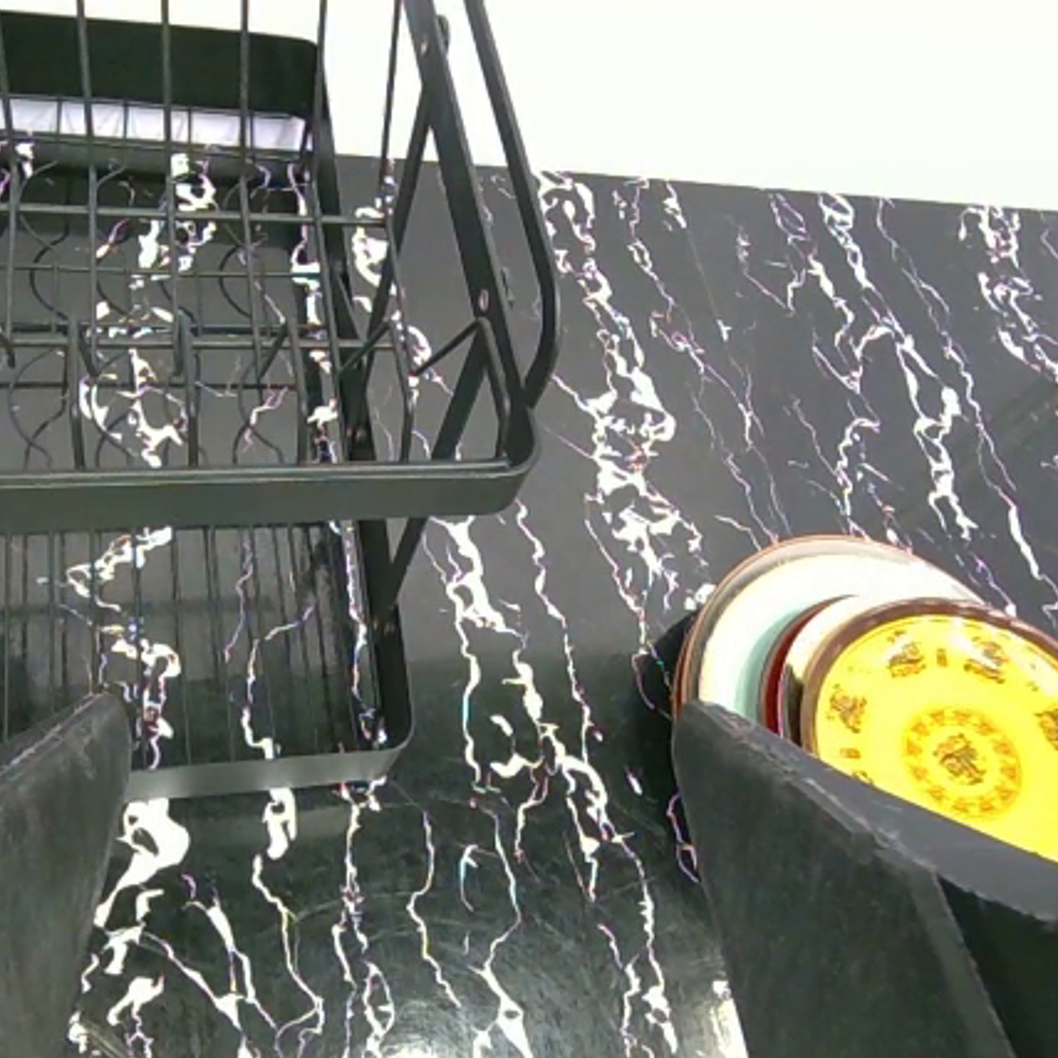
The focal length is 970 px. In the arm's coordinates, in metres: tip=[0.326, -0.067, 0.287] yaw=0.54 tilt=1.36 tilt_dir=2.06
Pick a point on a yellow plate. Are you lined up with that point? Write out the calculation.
Yellow plate: at (942, 704)
Spot straight below the gripper: (264, 966)
Offset right in the picture ≈ 0.296 m
Offset up in the picture ≈ 0.114 m
Picture right, in the arm's axes = (cos(yaw), sin(yaw)) = (cos(0.54), sin(0.54)) = (0.858, 0.514)
Picture up, in the arm's axes = (-sin(yaw), cos(yaw)) = (-0.514, 0.858)
Move = offset right × picture right + offset up × picture up = 0.296 × (0.858, 0.514) + 0.114 × (-0.514, 0.858) = (0.195, 0.250) m
Target = tip + move = (0.326, -0.067) + (0.195, 0.250) = (0.521, 0.183) m
Distance to move = √(0.195² + 0.250²) = 0.317 m
Lined up (within 0.02 m)? 0.317 ≥ 0.02, so no
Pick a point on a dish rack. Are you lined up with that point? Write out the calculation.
Dish rack: at (122, 427)
Spot straight below the gripper: (264, 966)
Offset right in the picture ≈ -0.091 m
Offset up in the picture ≈ 0.251 m
Picture right, in the arm's axes = (cos(yaw), sin(yaw)) = (cos(0.54), sin(0.54)) = (0.858, 0.514)
Picture up, in the arm's axes = (-sin(yaw), cos(yaw)) = (-0.514, 0.858)
Move = offset right × picture right + offset up × picture up = -0.091 × (0.858, 0.514) + 0.251 × (-0.514, 0.858) = (-0.207, 0.169) m
Target = tip + move = (0.326, -0.067) + (-0.207, 0.169) = (0.119, 0.102) m
Distance to move = √((-0.207)² + 0.169²) = 0.267 m
Lined up (within 0.02 m)? 0.267 ≥ 0.02, so no
